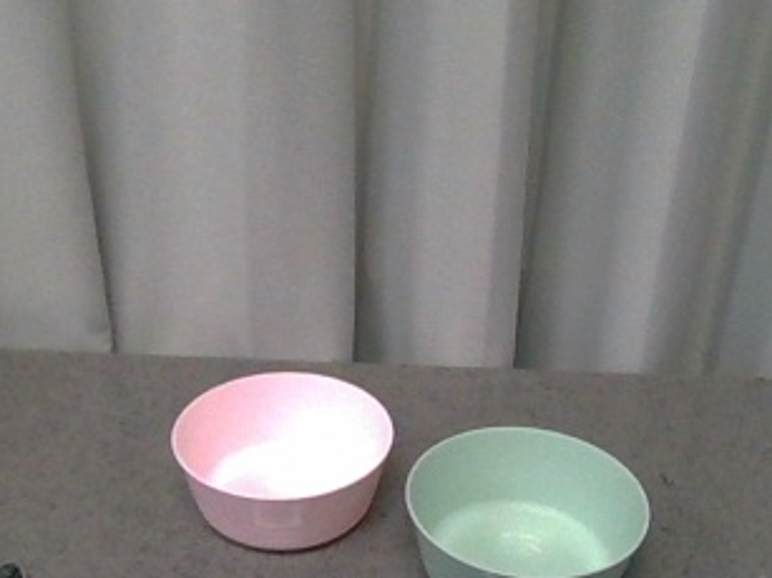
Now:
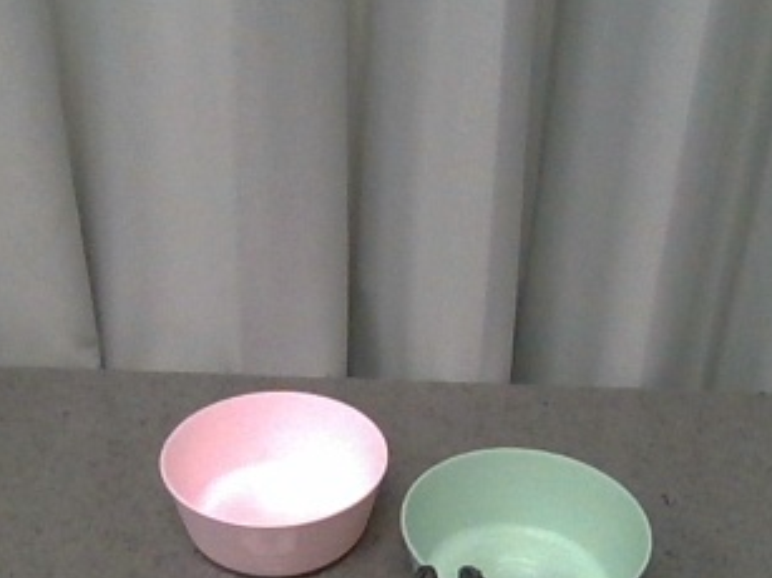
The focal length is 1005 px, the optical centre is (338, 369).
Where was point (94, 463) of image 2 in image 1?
[106, 443]
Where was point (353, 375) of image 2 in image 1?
[359, 359]
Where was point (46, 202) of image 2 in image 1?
[60, 188]
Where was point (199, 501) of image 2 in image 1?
[210, 477]
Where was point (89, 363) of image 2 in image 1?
[101, 346]
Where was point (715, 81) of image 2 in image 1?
[714, 71]
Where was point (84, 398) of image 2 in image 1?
[96, 381]
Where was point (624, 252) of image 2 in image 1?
[625, 240]
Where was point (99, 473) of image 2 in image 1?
[111, 452]
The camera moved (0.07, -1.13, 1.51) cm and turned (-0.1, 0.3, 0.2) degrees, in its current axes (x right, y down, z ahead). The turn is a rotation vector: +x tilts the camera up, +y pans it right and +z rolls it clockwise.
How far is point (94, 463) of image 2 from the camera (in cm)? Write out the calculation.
Same point in image 1: (106, 443)
Lens distortion: small
With the camera's turn undone = (106, 443) rotated by (0.1, -0.3, -0.2) degrees = (101, 442)
Parallax in y = 442 - 463 = -21 px
Pixels from centre = 442 - 369 = 73 px
Depth = (focal length * move down - pixels from centre * move ahead) / parallax = (1005 * (-1.13) - 73 * 1.51) / (-21) = (-1135.65 - 110.23) / (-21) = -1245.88 / (-21) = 59.3 cm
